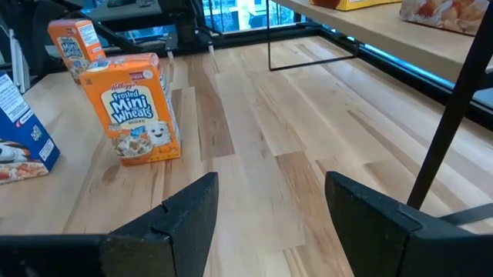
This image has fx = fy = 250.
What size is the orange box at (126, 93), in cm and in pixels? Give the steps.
Real span: about 12.7 cm
Edges: (118, 56), (143, 162)
Span in the image = sqrt((143 - 118)^2 + (162 - 56)^2) = 109 px
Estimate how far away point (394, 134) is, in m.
0.327
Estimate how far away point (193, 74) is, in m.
0.547
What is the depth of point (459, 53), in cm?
14.5
